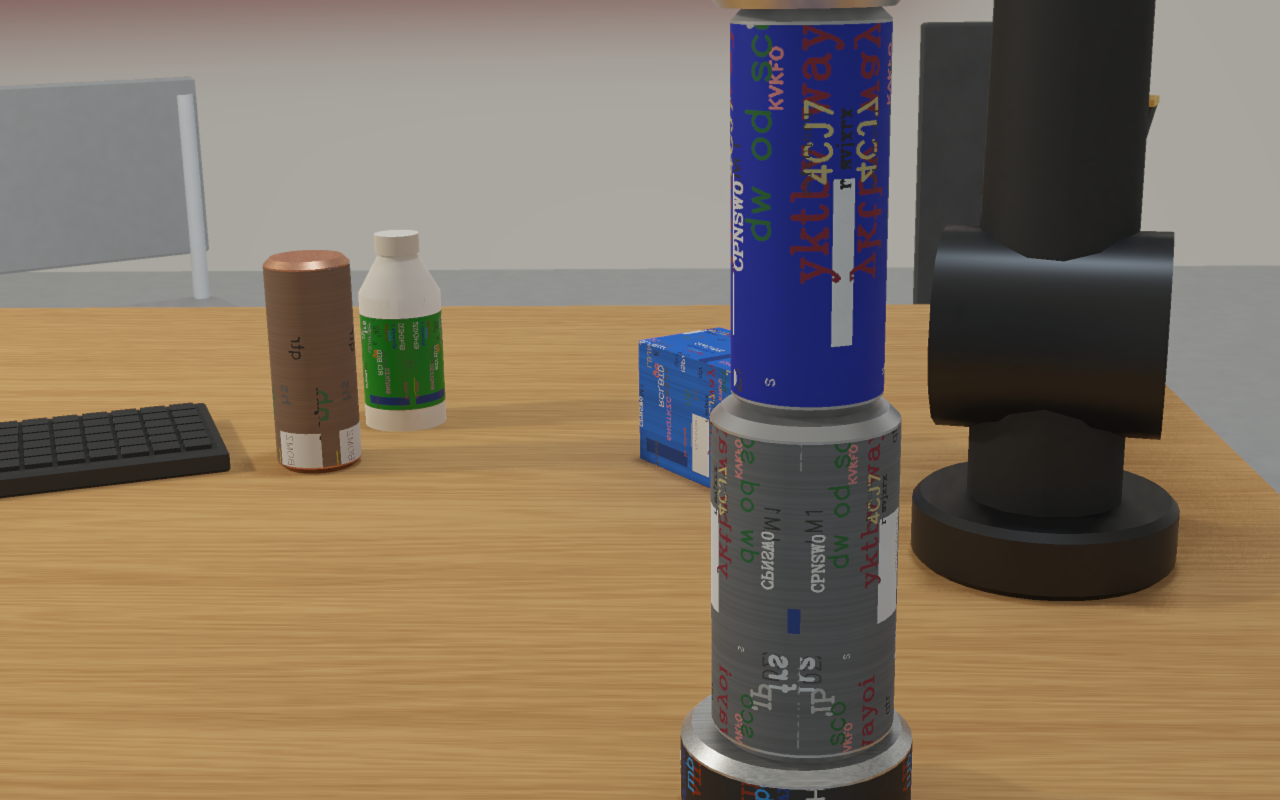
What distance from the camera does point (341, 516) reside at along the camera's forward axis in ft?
3.08

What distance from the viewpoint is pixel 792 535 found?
21.39 inches

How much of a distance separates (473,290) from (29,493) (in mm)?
4394

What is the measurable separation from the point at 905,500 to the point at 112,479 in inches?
18.98

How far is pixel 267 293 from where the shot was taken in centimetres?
99.9

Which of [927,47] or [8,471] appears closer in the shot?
[8,471]

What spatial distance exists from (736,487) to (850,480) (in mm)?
39

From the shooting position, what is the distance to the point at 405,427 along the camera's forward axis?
3.641ft

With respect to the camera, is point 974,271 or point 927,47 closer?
point 974,271

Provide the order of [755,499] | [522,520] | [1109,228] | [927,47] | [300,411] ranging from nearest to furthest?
[755,499], [1109,228], [522,520], [300,411], [927,47]

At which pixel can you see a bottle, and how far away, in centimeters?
(401, 338), 109.4 centimeters

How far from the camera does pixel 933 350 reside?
2.618 ft

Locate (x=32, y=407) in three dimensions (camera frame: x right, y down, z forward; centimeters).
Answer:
(-44.3, 0.5, 118.7)

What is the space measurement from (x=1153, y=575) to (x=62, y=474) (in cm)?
63.4

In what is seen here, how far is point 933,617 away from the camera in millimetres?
783

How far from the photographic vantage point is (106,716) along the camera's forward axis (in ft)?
2.27

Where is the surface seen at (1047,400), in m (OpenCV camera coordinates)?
(0.199, 0.000, 0.794)

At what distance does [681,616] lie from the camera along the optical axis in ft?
2.59
